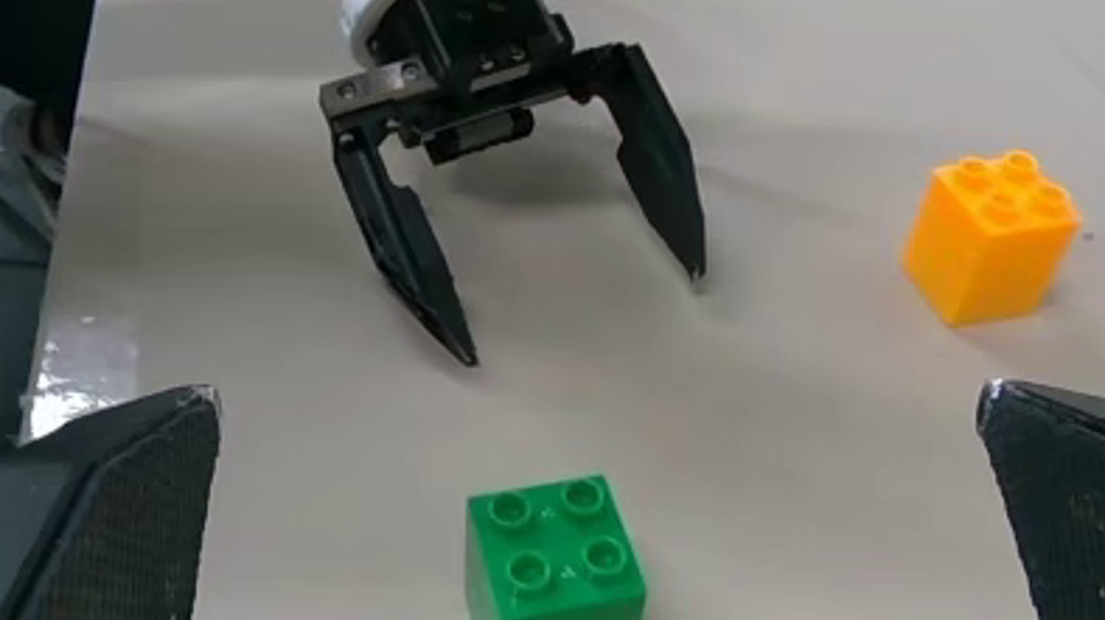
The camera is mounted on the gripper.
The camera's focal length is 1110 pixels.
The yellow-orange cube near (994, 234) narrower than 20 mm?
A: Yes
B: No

B

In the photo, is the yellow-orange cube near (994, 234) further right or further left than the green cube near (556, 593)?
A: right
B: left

A

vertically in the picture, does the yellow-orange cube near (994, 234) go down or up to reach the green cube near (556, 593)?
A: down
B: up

A

